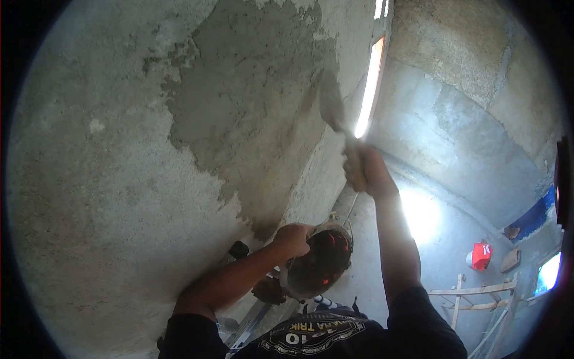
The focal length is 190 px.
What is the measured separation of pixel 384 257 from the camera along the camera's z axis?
1.147ft

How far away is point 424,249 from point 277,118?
8.534 feet

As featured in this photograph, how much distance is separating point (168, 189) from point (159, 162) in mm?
40

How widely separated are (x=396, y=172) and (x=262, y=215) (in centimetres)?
259.2

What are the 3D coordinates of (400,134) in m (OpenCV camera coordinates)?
(1.590, -0.685, 2.174)

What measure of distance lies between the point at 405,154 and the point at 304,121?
250.3 centimetres

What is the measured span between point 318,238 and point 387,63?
2.12 m

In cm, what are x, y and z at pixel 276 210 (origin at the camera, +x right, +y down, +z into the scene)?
(-3.4, 8.6, 58.7)

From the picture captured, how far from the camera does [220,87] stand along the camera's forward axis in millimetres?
198

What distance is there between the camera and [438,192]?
2.03 metres

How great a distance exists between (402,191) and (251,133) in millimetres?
2685

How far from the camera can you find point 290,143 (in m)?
0.44

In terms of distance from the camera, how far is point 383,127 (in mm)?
2295

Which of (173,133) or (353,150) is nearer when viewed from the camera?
(173,133)

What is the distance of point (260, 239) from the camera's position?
0.59m

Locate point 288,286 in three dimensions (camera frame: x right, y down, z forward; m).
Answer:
(0.003, 0.317, 0.500)

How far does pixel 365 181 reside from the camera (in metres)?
0.35

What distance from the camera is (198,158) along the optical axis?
22.3 cm

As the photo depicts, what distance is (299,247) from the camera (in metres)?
0.43
